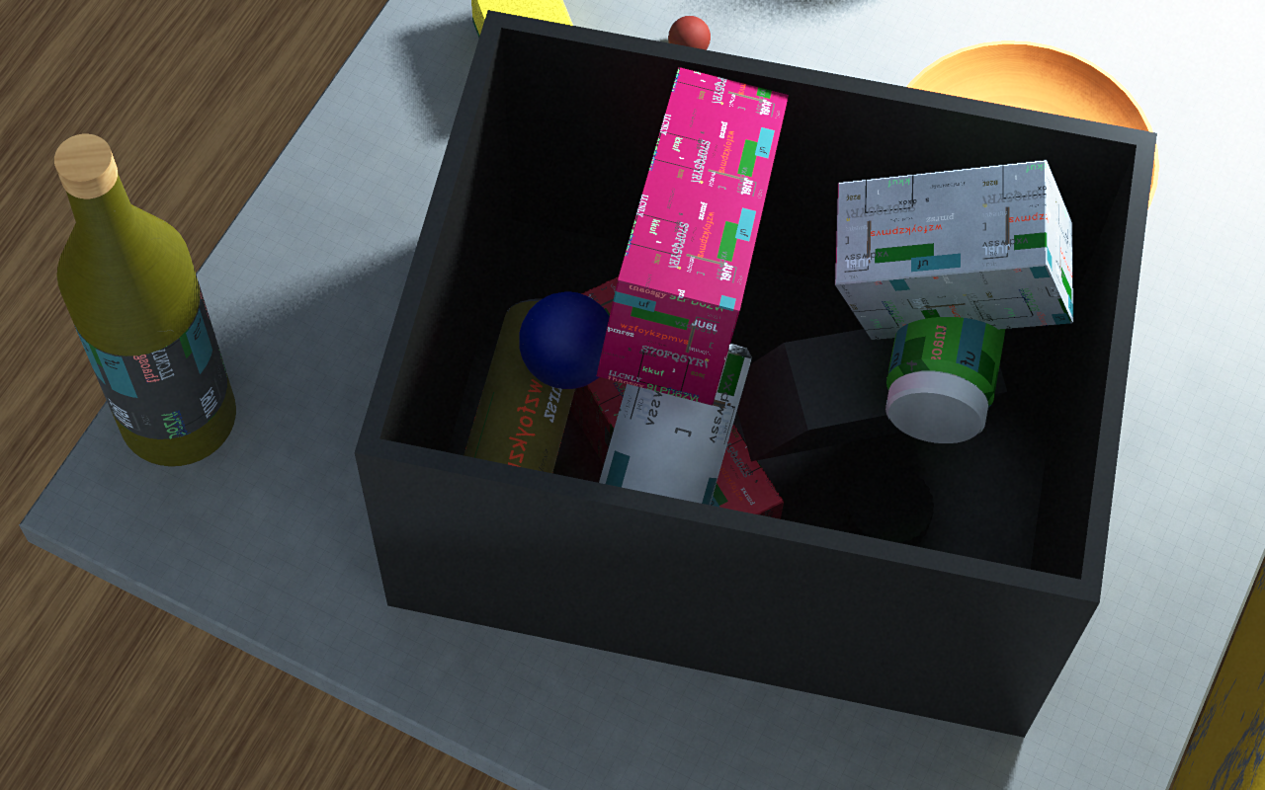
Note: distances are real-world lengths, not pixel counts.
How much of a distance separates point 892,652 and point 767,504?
0.405ft

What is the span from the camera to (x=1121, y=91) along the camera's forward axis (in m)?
1.512

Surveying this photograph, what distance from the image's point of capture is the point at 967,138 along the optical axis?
130.1cm

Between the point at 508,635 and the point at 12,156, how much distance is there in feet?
3.875

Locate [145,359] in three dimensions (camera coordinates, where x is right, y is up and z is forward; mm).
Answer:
(-284, 20, 1281)

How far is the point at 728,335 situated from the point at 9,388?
1.214m

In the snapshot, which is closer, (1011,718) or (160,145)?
(1011,718)

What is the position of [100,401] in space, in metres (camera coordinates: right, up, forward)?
(-0.529, -0.006, 2.180)

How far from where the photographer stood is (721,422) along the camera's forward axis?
126.2 centimetres

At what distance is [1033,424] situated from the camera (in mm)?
1430

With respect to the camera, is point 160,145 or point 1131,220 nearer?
point 1131,220

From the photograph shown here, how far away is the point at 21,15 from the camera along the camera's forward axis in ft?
7.852

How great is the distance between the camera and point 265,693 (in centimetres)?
204.4

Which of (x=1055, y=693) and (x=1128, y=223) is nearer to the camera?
(x=1128, y=223)

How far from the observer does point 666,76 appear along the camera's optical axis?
51.54 inches

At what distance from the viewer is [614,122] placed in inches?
53.70

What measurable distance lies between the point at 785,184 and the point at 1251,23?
42.7cm

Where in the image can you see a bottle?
(140, 315)
